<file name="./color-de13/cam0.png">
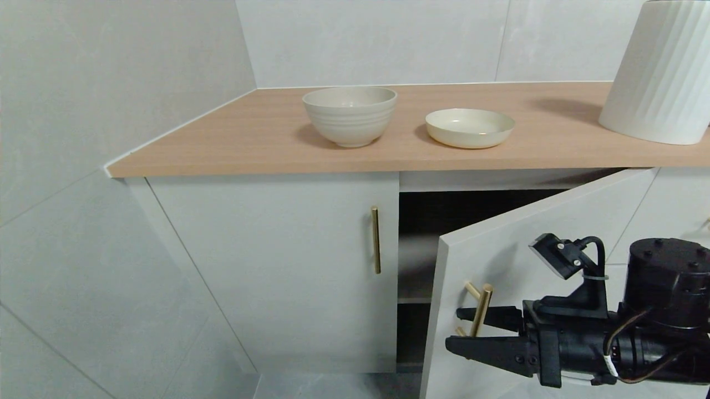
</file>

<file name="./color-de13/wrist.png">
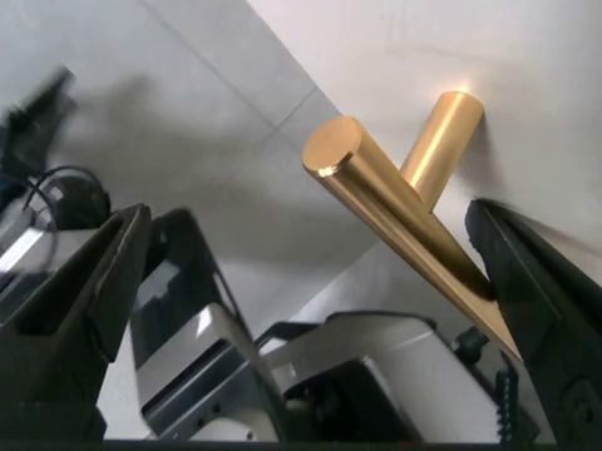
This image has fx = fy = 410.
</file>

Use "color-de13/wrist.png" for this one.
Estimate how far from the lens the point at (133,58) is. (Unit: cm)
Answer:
It's 53.1cm away.
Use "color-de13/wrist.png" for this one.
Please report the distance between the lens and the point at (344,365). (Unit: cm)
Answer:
55.1cm or so.
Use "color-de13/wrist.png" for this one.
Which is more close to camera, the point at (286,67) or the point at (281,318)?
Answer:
The point at (286,67), by the look of it.
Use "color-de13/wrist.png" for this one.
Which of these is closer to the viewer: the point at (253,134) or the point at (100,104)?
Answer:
Should be the point at (100,104).
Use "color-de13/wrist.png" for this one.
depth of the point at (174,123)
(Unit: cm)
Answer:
Roughly 60.2cm from the viewpoint.
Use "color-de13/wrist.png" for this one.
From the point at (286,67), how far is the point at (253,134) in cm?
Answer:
Estimated: 11.5cm.
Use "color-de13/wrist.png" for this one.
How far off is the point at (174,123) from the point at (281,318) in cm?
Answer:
Looks like 53.6cm.
